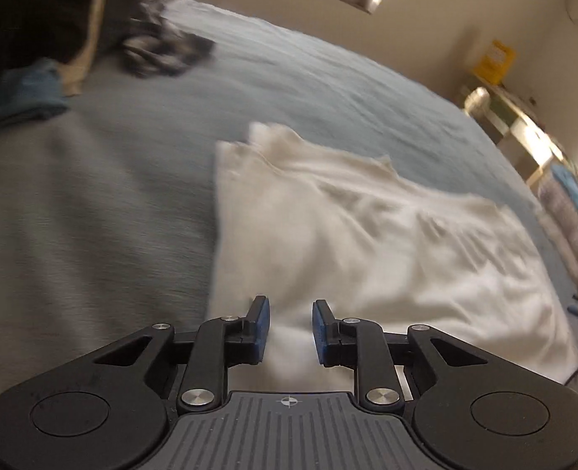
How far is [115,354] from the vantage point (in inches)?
2.86

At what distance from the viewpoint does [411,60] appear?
1.452 meters

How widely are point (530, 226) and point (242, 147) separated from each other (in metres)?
0.631

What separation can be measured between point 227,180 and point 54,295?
0.454 ft

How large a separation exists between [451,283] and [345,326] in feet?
0.645

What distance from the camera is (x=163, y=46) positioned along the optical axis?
13.47 inches

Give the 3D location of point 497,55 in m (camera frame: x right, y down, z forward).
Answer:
(1.200, -1.019, 1.239)

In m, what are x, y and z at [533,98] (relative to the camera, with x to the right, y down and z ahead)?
(1.579, -0.865, 1.369)

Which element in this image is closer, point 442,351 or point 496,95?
point 442,351

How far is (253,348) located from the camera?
9.1 centimetres

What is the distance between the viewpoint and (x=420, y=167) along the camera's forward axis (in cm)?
41.7

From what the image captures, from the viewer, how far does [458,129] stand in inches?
27.86

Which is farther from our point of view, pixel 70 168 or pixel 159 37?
pixel 159 37

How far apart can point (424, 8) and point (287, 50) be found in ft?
4.279

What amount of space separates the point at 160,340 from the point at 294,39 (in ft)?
2.494

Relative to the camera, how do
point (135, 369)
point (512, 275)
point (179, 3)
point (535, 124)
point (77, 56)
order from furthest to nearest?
1. point (535, 124)
2. point (179, 3)
3. point (512, 275)
4. point (77, 56)
5. point (135, 369)

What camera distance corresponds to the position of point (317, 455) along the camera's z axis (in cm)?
4.4

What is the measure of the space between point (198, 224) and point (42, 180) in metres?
0.124

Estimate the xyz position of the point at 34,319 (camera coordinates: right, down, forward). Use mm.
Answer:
(-132, 45, 115)

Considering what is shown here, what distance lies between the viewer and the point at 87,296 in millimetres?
138

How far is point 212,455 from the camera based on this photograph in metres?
0.043

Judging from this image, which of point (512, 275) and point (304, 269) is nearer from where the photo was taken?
point (304, 269)

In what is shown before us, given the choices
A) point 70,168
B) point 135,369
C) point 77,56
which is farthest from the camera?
point 77,56
